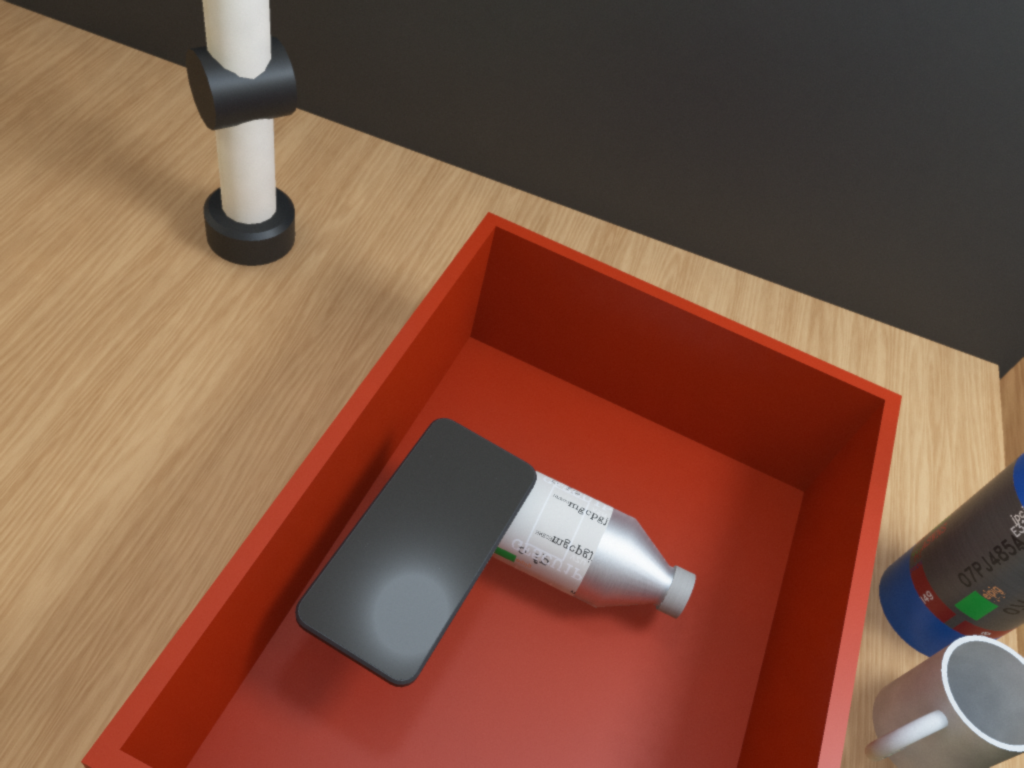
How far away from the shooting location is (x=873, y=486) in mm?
515

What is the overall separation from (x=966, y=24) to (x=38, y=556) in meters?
0.688

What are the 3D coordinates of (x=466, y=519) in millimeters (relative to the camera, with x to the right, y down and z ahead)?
(-27, 79, 507)

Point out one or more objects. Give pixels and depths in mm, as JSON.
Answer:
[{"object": "mug", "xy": [930, 701], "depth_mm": 501}]

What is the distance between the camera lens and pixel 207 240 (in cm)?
68.7

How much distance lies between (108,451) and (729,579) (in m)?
0.422

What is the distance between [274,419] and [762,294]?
44.1 centimetres

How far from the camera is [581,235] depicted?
2.573ft

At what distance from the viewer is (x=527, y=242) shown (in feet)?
1.936

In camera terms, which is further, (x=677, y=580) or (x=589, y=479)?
(x=589, y=479)

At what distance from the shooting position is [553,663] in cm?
53.4

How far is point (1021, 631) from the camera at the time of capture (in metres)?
1.435

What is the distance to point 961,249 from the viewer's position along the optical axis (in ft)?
2.335

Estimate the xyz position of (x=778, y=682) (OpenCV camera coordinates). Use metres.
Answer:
(0.157, 0.176, 0.513)

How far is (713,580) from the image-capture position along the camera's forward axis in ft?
1.937

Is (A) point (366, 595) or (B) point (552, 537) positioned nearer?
(A) point (366, 595)

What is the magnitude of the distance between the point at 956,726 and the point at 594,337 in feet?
1.069

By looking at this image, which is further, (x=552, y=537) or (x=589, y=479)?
(x=589, y=479)
